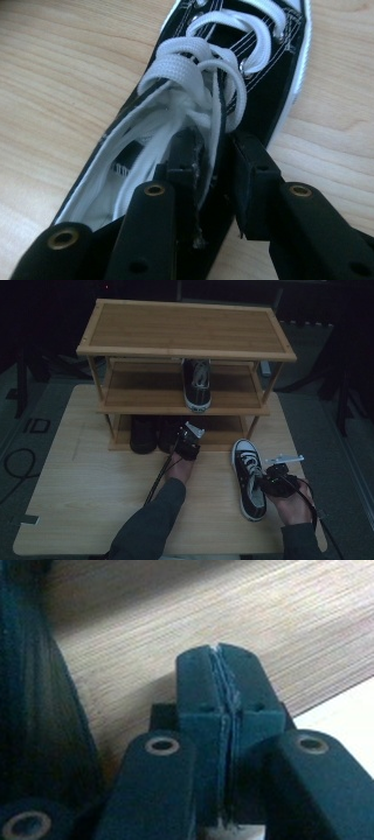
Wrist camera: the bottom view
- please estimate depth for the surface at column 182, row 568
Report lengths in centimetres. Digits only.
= 14.2
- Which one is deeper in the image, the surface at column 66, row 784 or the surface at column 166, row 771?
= surface at column 66, row 784
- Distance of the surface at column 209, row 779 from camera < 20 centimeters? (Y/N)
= Y
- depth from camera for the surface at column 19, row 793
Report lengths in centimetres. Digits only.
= 7.8
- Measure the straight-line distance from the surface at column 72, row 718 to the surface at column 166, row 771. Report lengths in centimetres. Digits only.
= 4.6
